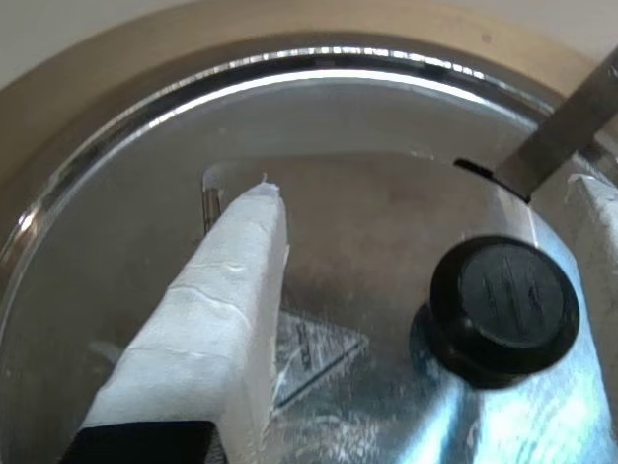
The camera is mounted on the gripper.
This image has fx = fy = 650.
the black knob physical width ... 1.7 inches
